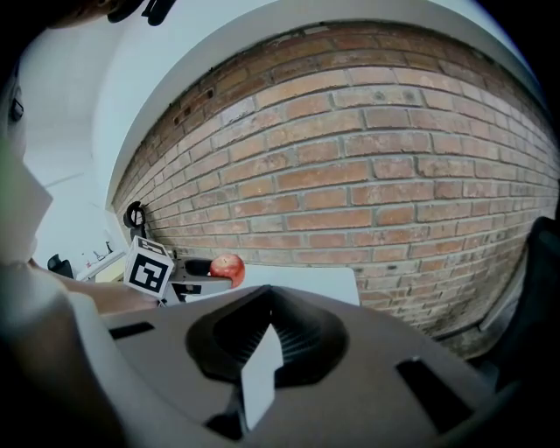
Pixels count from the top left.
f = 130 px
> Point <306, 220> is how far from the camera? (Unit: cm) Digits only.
35.6
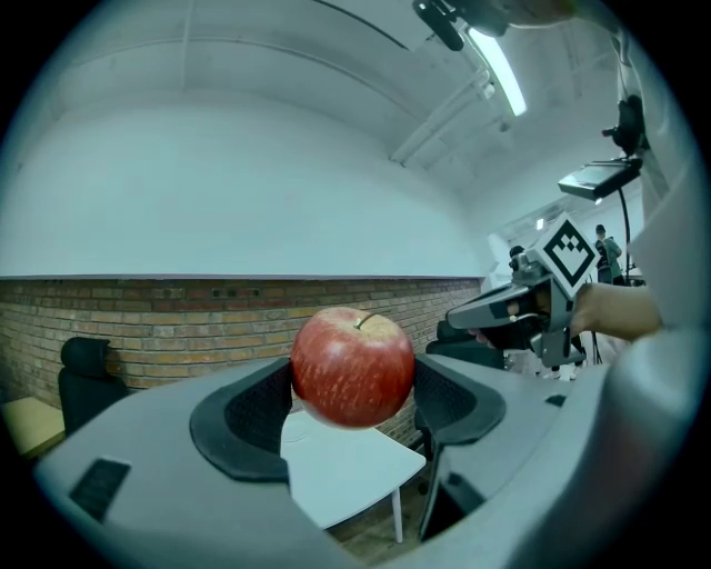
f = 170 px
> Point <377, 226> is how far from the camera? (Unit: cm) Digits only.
113.1
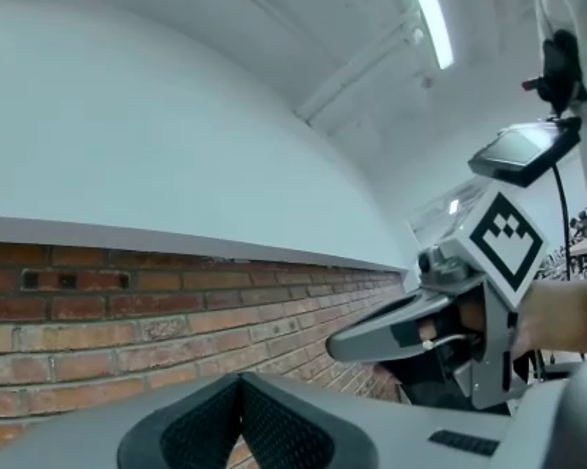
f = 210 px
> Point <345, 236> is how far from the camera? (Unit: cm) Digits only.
113.2
